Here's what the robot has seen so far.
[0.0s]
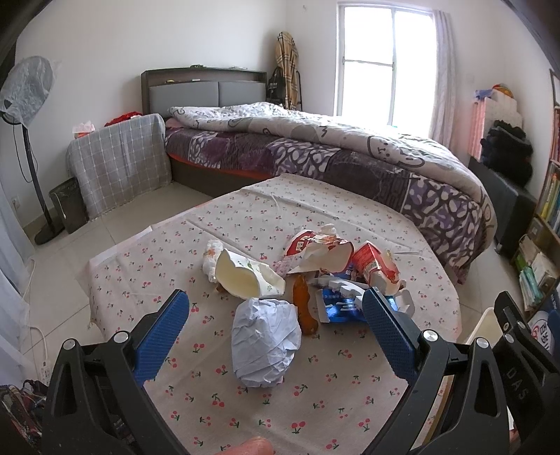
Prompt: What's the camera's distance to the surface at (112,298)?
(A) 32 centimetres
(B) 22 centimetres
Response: (B)

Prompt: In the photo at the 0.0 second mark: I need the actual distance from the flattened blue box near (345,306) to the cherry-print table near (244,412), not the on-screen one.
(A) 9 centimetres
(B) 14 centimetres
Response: (B)

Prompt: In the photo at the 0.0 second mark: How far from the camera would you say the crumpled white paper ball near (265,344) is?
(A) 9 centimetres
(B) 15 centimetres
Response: (B)

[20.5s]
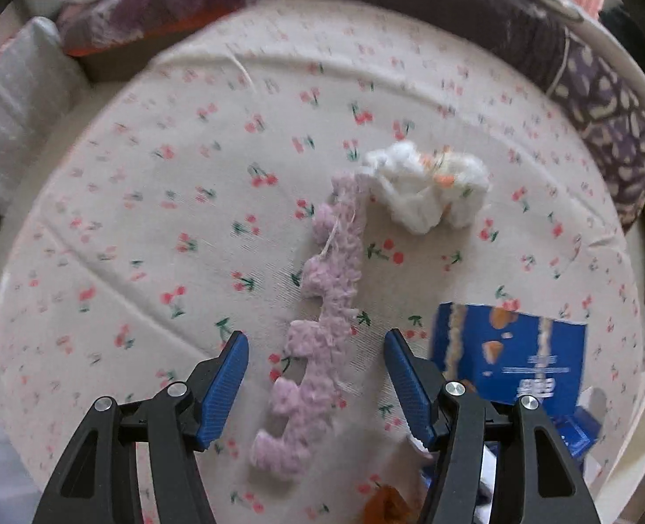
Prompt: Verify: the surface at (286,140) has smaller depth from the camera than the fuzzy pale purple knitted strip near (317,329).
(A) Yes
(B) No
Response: (B)

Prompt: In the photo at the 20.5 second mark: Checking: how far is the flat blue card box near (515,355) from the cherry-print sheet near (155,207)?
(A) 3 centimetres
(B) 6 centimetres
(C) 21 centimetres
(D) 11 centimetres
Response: (C)

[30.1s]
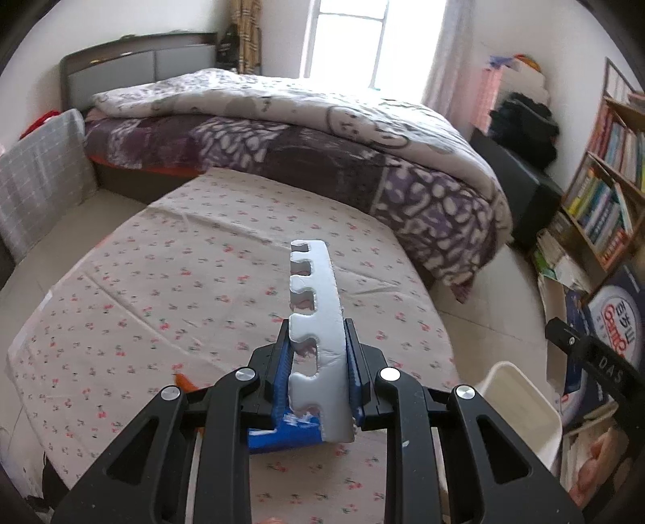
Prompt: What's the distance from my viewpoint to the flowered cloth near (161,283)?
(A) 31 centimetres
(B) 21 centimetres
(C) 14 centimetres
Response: (A)

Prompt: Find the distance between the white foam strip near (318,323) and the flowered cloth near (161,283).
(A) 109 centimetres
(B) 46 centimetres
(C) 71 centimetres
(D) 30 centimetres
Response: (D)

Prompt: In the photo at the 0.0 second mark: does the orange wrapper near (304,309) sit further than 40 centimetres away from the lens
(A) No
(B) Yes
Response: (A)

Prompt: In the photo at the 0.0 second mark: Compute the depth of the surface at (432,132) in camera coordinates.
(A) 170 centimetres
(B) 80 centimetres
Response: (A)

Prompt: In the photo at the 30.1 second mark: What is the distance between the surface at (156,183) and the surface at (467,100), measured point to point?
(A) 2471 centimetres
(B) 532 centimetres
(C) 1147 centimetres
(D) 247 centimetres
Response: (D)

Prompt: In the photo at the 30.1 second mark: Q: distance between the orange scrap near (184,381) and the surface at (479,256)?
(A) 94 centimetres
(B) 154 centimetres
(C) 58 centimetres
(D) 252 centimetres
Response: (C)

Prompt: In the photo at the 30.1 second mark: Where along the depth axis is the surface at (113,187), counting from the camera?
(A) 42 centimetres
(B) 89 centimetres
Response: (B)

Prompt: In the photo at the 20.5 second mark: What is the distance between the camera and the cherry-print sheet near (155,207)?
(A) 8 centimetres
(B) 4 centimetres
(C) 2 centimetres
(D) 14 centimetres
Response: (D)

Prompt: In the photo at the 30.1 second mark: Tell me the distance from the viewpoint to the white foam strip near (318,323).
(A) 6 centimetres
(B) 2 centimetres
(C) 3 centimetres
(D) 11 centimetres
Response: (D)

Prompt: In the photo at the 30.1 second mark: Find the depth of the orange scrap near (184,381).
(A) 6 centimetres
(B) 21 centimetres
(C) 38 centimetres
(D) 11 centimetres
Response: (B)

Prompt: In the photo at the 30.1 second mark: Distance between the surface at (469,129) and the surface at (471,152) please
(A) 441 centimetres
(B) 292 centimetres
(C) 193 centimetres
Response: (C)

